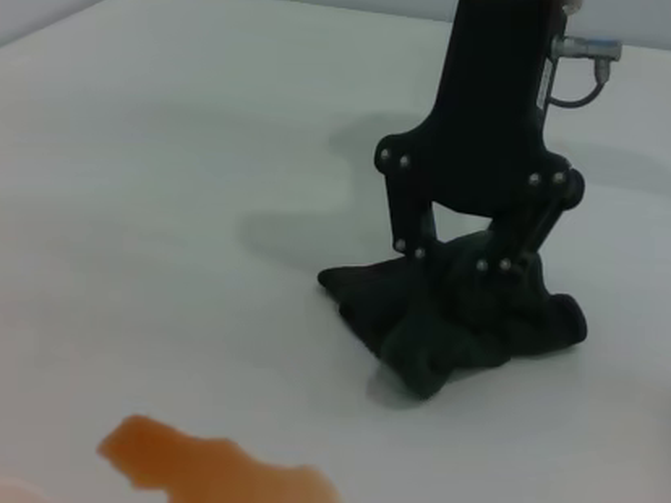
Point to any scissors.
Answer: no scissors visible
